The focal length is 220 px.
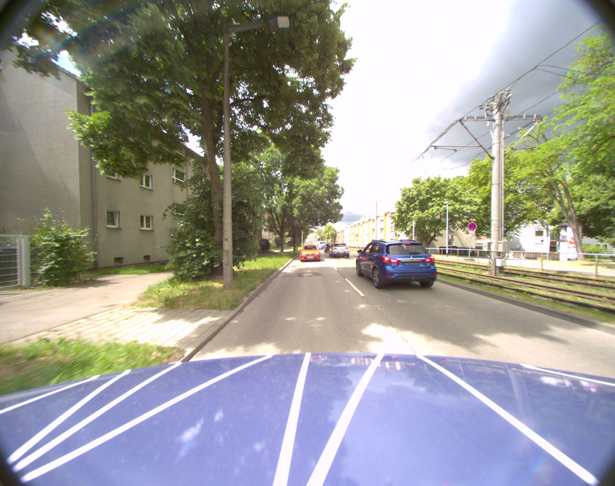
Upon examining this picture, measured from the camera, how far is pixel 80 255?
7595 millimetres

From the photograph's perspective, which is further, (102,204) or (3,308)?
(102,204)

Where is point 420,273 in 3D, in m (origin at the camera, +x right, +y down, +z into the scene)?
(3.08, 0.79, 5.97)

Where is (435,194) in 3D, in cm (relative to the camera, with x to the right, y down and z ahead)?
(1804, -725, 3061)

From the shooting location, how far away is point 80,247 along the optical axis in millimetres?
7625

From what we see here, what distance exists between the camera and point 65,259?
23.9 feet

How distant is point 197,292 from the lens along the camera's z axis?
6495 millimetres

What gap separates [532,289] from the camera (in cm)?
750

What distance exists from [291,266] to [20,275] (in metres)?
11.7

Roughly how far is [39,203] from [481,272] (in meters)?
23.1

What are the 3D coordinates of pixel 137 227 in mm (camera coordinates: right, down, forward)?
(-10680, -1093, 13494)

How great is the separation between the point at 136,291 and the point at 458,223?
43.3 metres

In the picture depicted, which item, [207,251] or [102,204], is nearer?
[207,251]

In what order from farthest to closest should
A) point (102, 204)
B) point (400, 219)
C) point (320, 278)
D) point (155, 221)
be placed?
point (400, 219), point (155, 221), point (102, 204), point (320, 278)

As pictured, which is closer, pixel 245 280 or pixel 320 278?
pixel 245 280

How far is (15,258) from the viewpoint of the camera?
6.68m

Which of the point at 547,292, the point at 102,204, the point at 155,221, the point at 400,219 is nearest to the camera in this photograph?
the point at 547,292

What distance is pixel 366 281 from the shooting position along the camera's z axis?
8.85 m

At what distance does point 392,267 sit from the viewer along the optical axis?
5984mm

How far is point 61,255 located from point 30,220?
270 inches

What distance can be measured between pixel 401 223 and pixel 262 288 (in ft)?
106

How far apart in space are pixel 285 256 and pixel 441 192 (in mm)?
25322

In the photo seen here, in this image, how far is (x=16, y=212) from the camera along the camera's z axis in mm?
10780
